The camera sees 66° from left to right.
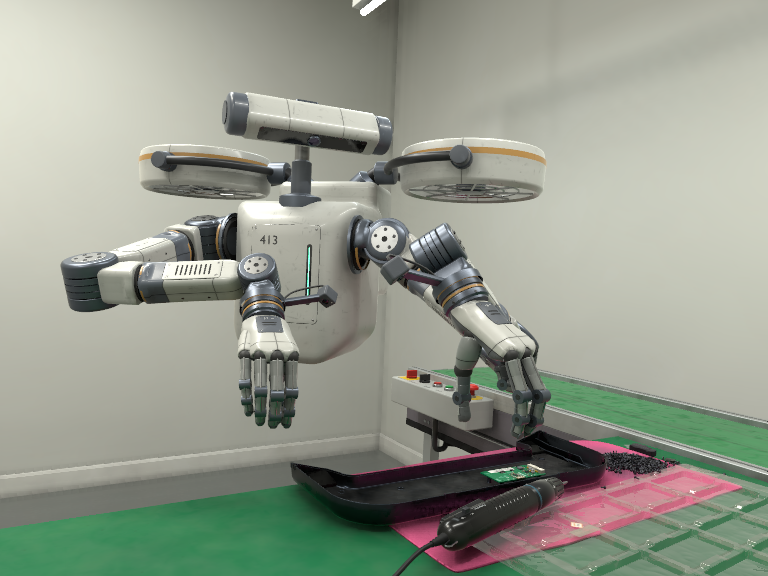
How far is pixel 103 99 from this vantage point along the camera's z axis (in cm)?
276.9

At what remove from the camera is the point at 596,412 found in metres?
1.39

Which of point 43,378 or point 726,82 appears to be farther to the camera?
point 43,378

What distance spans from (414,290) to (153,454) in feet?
7.94

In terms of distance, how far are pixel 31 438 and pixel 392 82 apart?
8.700 feet

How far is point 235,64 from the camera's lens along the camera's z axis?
306.6 centimetres

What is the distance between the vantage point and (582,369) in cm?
227.1

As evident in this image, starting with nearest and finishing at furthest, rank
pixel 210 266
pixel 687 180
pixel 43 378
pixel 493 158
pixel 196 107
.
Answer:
pixel 210 266 → pixel 493 158 → pixel 687 180 → pixel 43 378 → pixel 196 107

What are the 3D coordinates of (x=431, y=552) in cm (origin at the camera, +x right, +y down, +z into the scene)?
(5.2, 29.1, 65.3)

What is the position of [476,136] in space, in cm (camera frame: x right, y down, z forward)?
(44.6, -73.0, 286.5)

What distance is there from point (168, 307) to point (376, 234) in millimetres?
2212

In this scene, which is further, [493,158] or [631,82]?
[631,82]

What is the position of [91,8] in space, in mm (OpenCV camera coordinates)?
(-1343, -1283, 2728)

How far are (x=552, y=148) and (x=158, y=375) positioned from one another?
6.988 feet

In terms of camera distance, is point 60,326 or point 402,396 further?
point 60,326

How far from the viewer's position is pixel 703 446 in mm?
1136

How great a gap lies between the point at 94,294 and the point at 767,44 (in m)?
1.89

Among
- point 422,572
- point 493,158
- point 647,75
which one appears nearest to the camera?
point 422,572

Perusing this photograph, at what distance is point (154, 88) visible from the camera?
113.27 inches

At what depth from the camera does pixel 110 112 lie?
2.79 metres

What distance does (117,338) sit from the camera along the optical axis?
9.330 feet

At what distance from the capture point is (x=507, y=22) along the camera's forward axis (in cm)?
269.1

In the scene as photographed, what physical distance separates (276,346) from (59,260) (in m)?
2.37
